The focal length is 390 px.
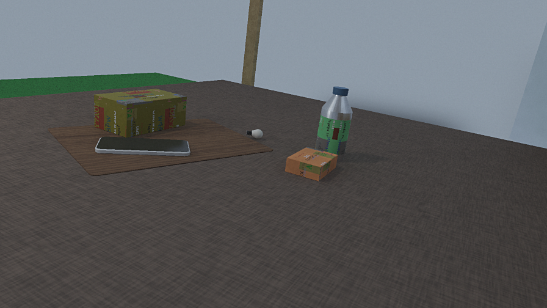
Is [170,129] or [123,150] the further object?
[170,129]

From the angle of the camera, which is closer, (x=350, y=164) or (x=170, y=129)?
(x=350, y=164)

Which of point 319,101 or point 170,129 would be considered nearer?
point 170,129

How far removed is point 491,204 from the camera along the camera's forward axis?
26.23 inches

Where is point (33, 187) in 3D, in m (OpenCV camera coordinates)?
(-0.313, 0.044, 0.511)

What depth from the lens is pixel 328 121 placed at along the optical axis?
2.489 feet

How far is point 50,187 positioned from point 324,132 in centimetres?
47.5

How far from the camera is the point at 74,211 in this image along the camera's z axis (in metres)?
0.466

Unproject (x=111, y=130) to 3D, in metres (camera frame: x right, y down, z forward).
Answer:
(-0.317, -0.046, 0.766)

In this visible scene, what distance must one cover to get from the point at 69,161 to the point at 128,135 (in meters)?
0.154

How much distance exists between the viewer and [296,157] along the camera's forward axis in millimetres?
689

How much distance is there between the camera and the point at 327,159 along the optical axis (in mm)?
698

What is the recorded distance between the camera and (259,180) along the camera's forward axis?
635mm

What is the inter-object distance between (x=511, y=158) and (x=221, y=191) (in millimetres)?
799

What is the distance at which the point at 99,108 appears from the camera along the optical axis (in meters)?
0.770

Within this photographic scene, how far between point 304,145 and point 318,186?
234mm

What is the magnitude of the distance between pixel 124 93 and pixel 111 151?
0.200 metres

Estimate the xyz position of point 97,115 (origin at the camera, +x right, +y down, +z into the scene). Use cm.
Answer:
(-34.8, -7.6, 77.6)

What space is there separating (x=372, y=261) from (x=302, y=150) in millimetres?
319

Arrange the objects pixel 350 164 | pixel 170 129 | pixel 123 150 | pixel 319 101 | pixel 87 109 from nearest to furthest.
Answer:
pixel 123 150, pixel 350 164, pixel 170 129, pixel 87 109, pixel 319 101

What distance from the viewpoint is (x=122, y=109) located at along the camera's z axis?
738mm

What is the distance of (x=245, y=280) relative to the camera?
0.383 metres

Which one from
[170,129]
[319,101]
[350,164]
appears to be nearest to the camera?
[350,164]
